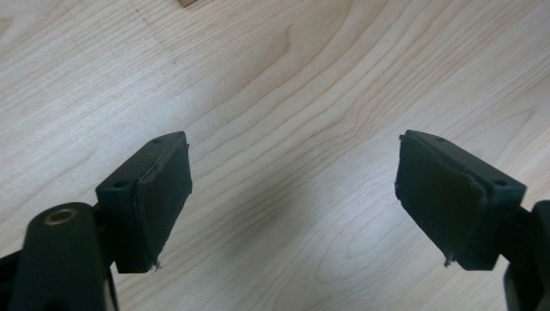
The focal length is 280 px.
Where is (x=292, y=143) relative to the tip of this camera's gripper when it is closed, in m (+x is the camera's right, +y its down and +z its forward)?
(0.005, -0.003, 0.055)

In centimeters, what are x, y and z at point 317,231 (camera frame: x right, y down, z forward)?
(2.3, 4.2, 15.6)

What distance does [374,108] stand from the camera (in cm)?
17.0

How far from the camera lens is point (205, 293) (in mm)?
147

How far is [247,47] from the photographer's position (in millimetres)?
170

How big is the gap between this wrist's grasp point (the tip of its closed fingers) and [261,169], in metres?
0.054

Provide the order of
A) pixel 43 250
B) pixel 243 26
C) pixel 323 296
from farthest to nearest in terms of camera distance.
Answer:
pixel 243 26, pixel 323 296, pixel 43 250

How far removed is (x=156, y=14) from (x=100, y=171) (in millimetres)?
98

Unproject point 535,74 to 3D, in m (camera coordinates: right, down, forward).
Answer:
(0.170, -0.053, 0.184)

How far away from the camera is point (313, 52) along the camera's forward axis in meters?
0.173

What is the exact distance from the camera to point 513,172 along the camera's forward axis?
171 mm

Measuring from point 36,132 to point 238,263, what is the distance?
0.131 m

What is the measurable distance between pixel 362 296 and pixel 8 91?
0.225 m

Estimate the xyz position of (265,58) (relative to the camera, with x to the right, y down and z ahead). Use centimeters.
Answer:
(-0.6, -5.9, 17.0)

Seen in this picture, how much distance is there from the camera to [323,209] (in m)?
0.158

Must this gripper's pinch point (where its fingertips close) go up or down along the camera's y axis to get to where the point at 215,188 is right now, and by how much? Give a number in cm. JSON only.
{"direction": "down", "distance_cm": 2.3}

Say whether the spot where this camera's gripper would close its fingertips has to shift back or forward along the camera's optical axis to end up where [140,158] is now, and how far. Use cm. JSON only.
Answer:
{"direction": "back", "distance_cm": 2.3}

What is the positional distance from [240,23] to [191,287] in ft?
0.504

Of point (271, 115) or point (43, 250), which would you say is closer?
point (43, 250)

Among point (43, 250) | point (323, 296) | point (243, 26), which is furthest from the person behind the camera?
point (243, 26)

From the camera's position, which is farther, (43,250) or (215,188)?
(215,188)

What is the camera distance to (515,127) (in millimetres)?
176

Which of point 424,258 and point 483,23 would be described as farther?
point 483,23

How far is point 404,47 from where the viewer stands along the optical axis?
17.9cm

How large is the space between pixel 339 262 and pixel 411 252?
4.3 centimetres

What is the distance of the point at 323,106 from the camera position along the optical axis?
0.168 m

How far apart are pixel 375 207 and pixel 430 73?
0.306 feet
